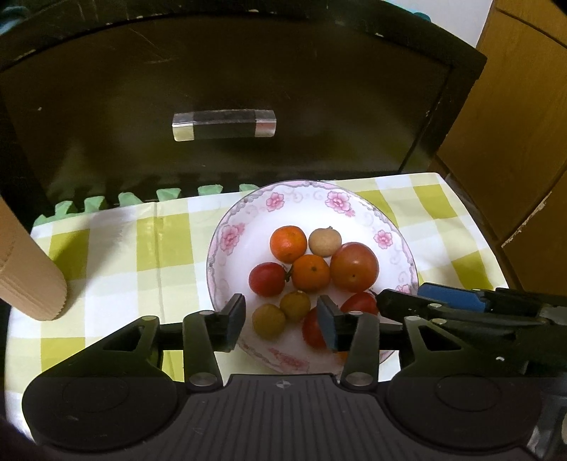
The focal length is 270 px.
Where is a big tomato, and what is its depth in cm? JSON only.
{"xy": [354, 265], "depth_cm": 20.2}
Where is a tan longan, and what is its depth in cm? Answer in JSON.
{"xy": [324, 242], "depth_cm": 22.4}
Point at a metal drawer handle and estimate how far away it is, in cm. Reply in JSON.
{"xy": [224, 125], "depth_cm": 20.2}
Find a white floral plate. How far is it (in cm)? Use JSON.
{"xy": [247, 227], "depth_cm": 23.4}
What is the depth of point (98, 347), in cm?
6.4
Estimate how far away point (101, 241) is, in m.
0.216
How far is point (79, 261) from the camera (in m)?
0.201
